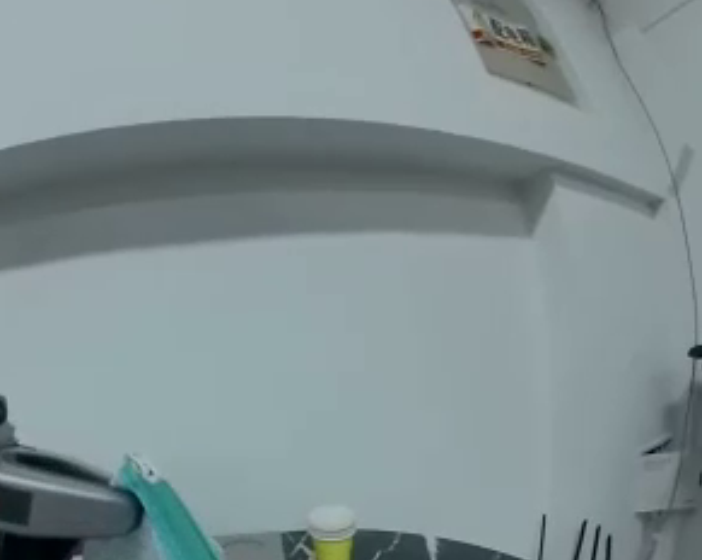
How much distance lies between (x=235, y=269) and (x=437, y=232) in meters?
0.491

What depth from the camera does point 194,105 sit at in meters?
0.579

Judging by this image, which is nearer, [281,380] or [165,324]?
[165,324]

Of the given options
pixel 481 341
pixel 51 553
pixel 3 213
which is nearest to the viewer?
pixel 51 553

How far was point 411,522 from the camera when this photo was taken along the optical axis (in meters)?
0.737

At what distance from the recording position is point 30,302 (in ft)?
1.660

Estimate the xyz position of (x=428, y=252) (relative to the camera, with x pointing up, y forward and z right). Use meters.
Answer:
(0.065, 0.907, 0.176)

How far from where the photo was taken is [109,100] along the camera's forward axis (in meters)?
0.522

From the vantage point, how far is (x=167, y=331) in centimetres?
60.7

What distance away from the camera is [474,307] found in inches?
36.68

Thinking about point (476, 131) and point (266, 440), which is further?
point (476, 131)

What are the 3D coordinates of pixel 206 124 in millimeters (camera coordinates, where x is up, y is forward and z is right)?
(274, 597, -222)

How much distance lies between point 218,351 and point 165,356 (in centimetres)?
10.1

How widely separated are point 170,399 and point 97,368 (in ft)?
0.492

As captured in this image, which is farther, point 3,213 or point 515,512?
point 515,512

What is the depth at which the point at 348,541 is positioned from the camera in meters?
0.468

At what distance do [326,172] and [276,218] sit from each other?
0.548 feet

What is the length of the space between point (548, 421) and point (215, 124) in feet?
3.476

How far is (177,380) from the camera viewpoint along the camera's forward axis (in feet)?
1.939

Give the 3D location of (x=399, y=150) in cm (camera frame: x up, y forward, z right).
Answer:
(27.7, 84.9, 11.0)

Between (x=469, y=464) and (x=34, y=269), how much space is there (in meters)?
1.045

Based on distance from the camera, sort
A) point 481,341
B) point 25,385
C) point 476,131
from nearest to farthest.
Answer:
point 25,385, point 476,131, point 481,341

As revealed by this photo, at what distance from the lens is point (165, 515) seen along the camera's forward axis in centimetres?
13.5
